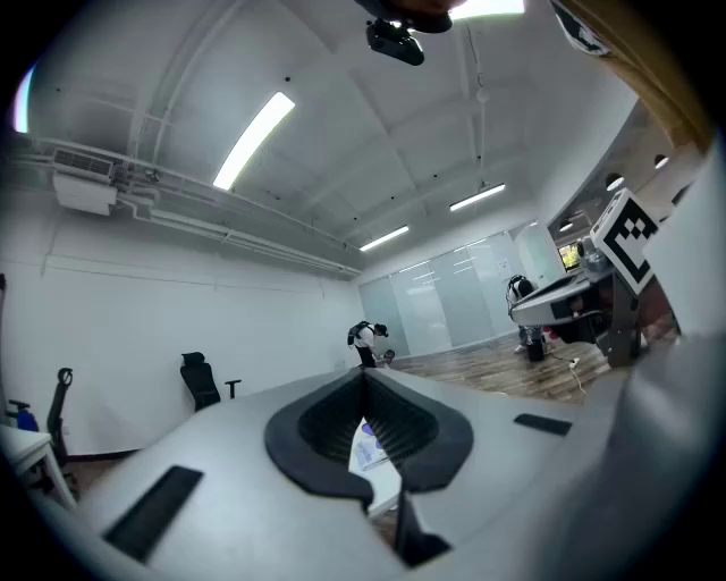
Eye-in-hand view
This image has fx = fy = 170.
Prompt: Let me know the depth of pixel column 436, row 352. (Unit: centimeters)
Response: 409.5 cm

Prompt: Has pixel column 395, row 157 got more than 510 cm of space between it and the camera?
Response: no

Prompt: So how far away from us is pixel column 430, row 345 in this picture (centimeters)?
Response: 420.1 cm

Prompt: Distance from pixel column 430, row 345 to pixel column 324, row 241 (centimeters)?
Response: 385.8 cm

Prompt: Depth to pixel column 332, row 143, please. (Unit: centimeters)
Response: 225.2 cm

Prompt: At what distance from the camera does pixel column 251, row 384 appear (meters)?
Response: 2.190 m

